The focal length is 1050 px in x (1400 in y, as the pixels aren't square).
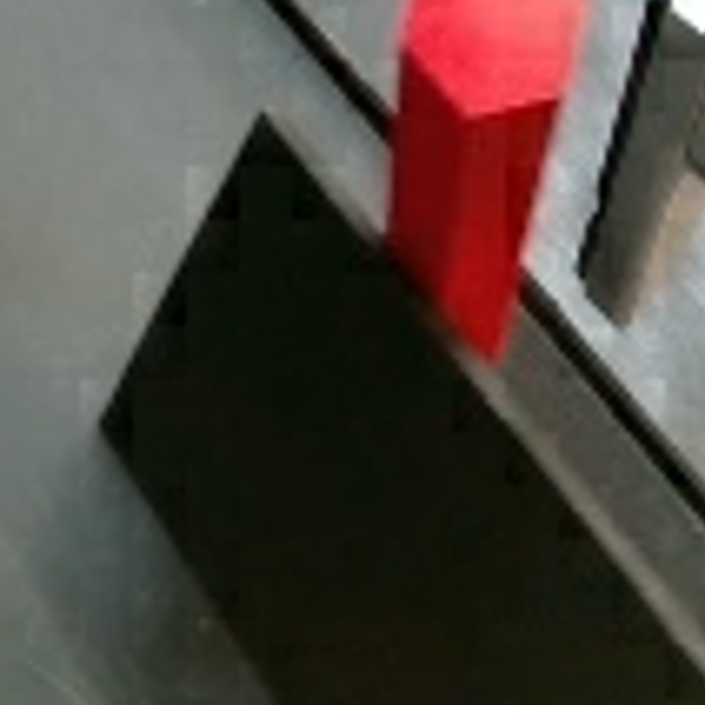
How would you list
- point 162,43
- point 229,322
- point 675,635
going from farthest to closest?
point 162,43 → point 229,322 → point 675,635

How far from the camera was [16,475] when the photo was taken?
0.148 metres

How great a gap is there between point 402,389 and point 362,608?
24 mm

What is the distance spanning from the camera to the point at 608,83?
0.409 metres

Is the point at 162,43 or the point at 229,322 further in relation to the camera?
the point at 162,43

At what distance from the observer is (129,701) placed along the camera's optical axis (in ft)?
0.447

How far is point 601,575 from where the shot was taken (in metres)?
0.132

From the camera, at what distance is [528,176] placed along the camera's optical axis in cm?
12.9

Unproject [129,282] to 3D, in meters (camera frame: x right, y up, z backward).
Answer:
(-0.044, 0.010, -0.203)

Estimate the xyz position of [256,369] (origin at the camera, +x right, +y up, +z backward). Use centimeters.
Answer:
(-1.4, -0.2, -15.4)

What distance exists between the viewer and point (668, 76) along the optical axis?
10.5 centimetres

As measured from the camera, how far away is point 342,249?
146mm

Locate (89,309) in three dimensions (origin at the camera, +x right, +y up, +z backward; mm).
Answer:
(-47, 6, -187)

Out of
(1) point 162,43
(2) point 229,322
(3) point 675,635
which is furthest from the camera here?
(1) point 162,43

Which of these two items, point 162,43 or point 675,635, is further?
point 162,43

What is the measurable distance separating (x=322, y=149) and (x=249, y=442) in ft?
0.631

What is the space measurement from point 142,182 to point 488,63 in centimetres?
13.2

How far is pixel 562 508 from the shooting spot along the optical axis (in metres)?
0.134

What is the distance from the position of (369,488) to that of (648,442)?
9.28 inches

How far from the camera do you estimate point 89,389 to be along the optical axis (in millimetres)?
173

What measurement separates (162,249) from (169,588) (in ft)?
0.260

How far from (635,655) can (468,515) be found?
0.079ft

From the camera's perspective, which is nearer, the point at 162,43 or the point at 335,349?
the point at 335,349
